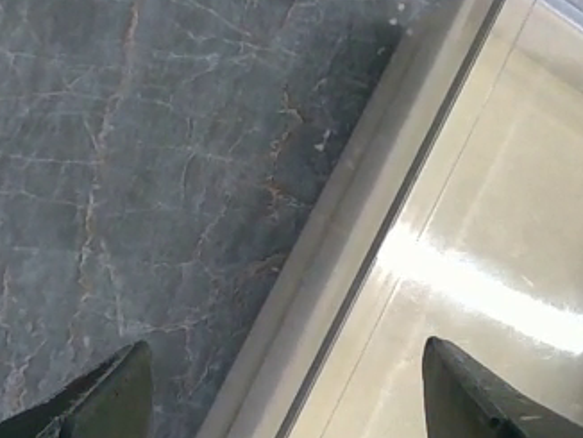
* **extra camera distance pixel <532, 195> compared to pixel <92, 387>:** 13.7 centimetres
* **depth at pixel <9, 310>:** 24.9 centimetres
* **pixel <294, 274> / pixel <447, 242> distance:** 5.9 centimetres
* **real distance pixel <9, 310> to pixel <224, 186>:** 9.0 centimetres
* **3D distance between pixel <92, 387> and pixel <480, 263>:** 16.5 centimetres
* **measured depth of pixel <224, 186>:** 27.0 centimetres
